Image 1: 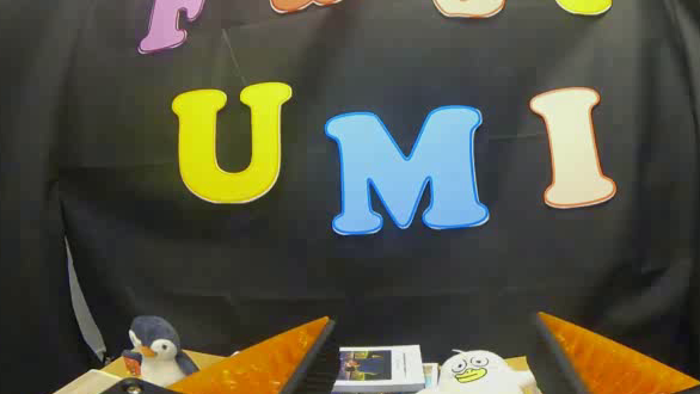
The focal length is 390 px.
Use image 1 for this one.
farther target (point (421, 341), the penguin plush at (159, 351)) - point (421, 341)
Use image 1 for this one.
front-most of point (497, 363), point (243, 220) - point (497, 363)
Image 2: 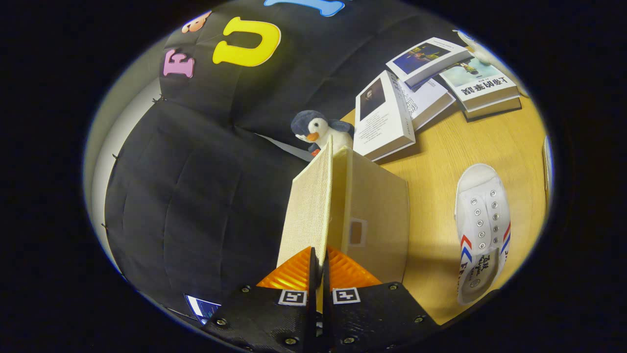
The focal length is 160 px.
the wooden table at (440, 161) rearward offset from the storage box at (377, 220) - 3.3 centimetres
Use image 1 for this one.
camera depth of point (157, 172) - 105.0 centimetres
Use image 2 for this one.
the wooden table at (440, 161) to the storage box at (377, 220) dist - 18.9 centimetres
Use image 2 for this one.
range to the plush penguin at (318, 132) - 42.8 centimetres
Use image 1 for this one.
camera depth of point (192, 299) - 104.4 centimetres
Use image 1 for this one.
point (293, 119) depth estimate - 95.9 centimetres
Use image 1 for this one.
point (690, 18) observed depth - 61.9 centimetres
